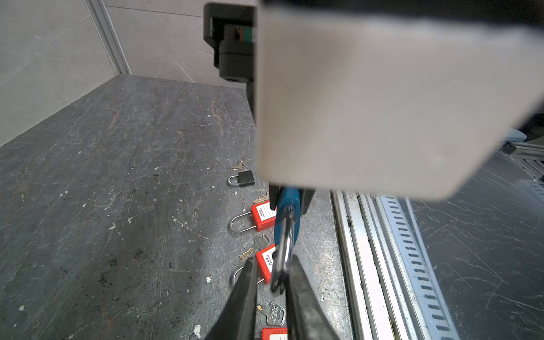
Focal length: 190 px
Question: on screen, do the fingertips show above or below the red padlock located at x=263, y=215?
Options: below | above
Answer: below

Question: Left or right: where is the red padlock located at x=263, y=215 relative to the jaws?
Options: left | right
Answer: left

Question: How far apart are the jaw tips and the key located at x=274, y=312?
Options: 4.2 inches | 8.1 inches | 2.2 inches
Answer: 8.1 inches

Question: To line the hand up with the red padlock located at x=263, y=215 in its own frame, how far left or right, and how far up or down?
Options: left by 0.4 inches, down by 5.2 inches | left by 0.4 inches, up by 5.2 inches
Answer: left by 0.4 inches, down by 5.2 inches

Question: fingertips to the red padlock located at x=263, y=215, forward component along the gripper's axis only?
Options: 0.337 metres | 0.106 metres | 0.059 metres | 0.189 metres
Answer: 0.189 metres

